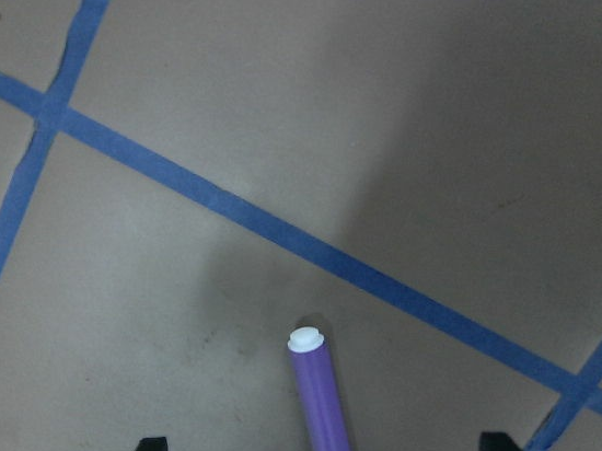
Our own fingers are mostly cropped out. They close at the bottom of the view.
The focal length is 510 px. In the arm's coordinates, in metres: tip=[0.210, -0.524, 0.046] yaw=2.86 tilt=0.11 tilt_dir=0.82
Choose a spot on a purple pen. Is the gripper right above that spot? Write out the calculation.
Purple pen: at (308, 348)
Spot straight below the gripper: (318, 382)
Gap right in the image ≈ -0.004 m
Gap up in the image ≈ 0.014 m
Image right, in the arm's axes = (cos(yaw), sin(yaw)) = (cos(2.86), sin(2.86)) = (-0.961, 0.278)
Image up, in the arm's axes = (-sin(yaw), cos(yaw)) = (-0.278, -0.961)
Move = gap right × image right + gap up × image up = -0.004 × (-0.961, 0.278) + 0.014 × (-0.278, -0.961) = (0.000, -0.015) m
Target = tip + move = (0.210, -0.524) + (0.000, -0.015) = (0.210, -0.539) m
Length of the move = √(0.000² + (-0.015)²) = 0.015 m
Lined up (within 0.02 m)? 0.015 < 0.02, so yes
